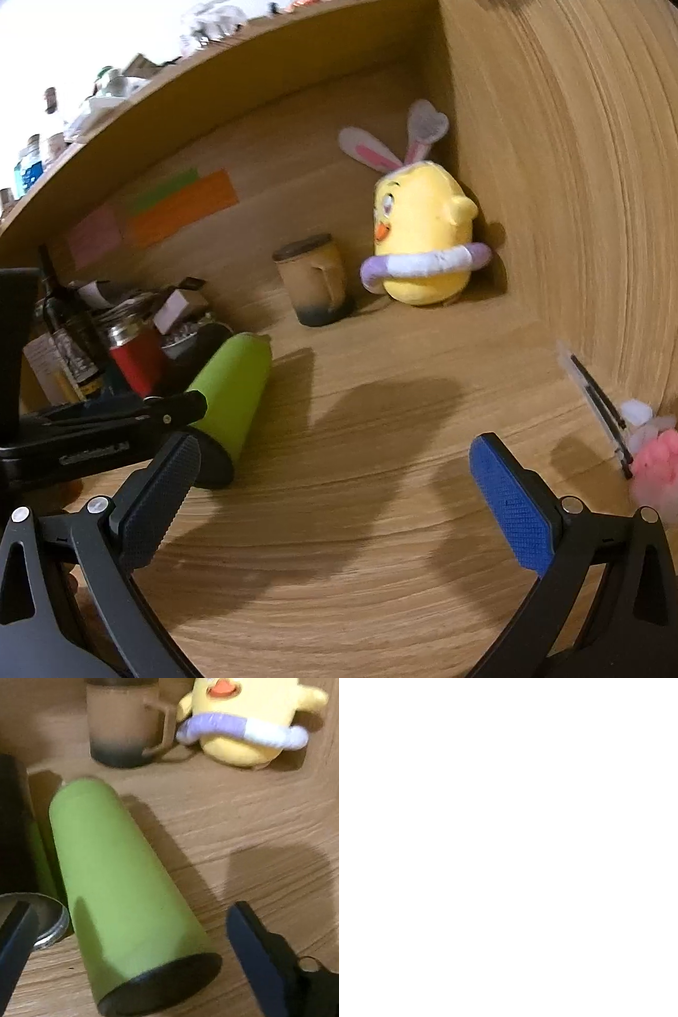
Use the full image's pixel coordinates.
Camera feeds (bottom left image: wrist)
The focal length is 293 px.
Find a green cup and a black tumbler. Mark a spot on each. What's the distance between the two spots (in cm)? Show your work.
Green cup: pixel (128, 897), depth ≈ 13.5 cm
Black tumbler: pixel (5, 826), depth ≈ 17.7 cm
Gap across the image ≈ 8.7 cm
Depth gap = 17.7 - 13.5 = 4.2 cm
Distance = √(gap across the image² + depth gap²) = √(8.7² + 4.2²) = 9.7 cm
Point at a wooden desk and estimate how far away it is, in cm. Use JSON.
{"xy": [275, 854], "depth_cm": 23.8}
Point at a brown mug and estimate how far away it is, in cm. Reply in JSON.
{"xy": [124, 717], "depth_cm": 30.4}
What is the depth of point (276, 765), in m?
0.368
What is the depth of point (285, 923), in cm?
18.7
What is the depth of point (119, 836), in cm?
16.9
